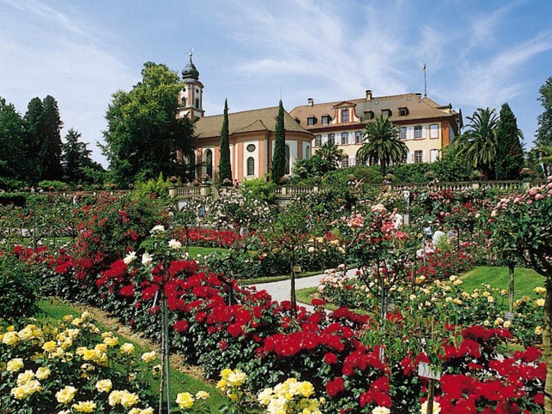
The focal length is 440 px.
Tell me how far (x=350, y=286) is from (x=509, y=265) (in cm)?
310

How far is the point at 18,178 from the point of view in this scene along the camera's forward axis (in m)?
38.5

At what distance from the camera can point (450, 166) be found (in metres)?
37.1

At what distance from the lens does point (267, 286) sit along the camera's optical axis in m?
11.0

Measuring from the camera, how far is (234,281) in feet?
21.1

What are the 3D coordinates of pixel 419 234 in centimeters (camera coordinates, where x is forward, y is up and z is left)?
(833, -51, -270)

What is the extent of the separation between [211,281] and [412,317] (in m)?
3.44

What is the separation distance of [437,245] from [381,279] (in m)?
10.4

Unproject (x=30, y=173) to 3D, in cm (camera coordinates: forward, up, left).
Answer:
(4040, 310, 2291)

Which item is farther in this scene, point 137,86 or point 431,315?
point 137,86

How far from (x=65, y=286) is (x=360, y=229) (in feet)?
20.4

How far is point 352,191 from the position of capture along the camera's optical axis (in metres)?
25.4

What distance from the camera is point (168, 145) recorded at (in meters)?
39.4

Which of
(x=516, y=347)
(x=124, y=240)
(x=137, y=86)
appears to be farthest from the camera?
(x=137, y=86)

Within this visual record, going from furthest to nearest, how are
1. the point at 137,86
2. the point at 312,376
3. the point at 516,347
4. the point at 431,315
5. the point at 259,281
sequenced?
the point at 137,86 → the point at 259,281 → the point at 516,347 → the point at 312,376 → the point at 431,315

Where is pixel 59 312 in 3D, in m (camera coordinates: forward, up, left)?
(7.75, -1.89, 3.87)

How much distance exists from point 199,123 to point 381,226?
51362 millimetres

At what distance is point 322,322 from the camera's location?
5.23 metres

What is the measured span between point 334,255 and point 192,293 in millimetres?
8762

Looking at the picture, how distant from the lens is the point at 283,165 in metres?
43.2

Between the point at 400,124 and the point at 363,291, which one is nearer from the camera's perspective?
the point at 363,291

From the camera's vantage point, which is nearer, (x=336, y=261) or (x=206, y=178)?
(x=336, y=261)

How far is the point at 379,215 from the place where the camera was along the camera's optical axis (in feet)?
20.3
